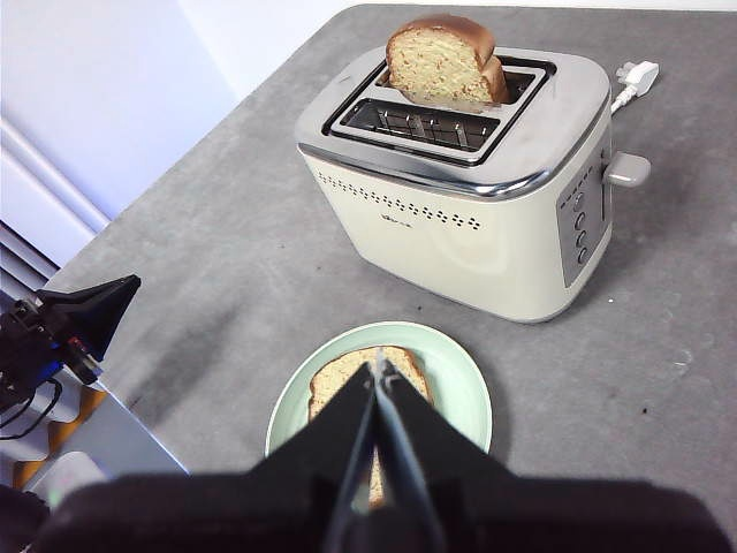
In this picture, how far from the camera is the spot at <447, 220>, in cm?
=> 39.0 cm
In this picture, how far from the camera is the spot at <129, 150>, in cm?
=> 144.5 cm
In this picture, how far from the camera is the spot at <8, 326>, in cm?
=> 46.5 cm
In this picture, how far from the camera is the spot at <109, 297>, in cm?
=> 51.9 cm
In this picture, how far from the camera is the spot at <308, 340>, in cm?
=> 55.3 cm
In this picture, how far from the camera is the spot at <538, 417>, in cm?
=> 42.2 cm
